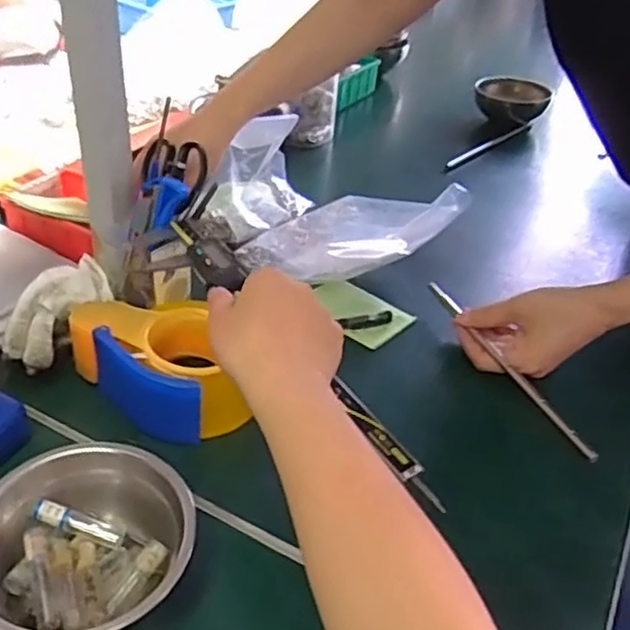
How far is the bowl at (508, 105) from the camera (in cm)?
99.3
